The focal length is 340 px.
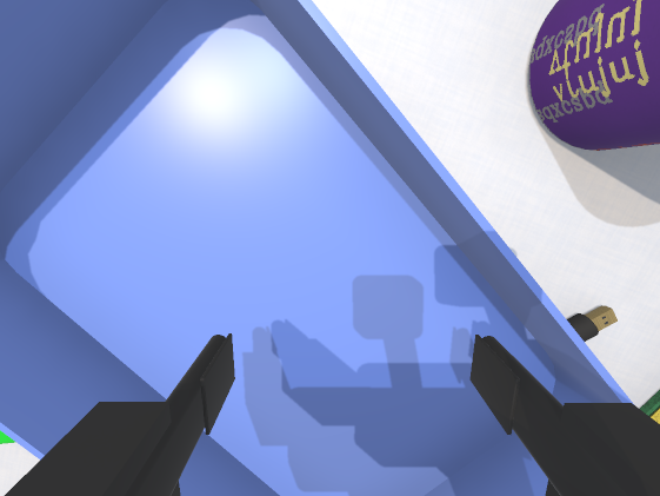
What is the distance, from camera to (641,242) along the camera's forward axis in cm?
17.3

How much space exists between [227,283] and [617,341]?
215 millimetres

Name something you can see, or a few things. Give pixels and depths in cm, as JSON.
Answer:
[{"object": "plug", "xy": [592, 322], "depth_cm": 16.8}, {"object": "bin", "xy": [255, 226], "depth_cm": 16.7}]

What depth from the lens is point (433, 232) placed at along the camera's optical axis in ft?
0.551

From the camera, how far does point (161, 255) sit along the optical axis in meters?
0.169

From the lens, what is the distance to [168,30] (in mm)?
150

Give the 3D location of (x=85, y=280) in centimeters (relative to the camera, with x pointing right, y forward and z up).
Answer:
(-12.5, 17.2, -1.7)

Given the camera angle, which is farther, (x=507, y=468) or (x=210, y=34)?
(x=507, y=468)

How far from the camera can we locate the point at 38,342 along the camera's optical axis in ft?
0.504

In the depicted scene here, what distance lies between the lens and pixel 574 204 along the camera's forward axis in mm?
169

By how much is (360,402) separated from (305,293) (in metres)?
0.071

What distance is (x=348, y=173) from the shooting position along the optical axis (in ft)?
0.532

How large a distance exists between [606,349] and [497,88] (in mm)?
154

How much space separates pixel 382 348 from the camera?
180 millimetres

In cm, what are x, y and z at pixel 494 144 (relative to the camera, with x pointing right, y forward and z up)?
(7.9, 16.3, 5.0)

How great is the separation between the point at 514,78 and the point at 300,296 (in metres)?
0.145

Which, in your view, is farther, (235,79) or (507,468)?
(507,468)
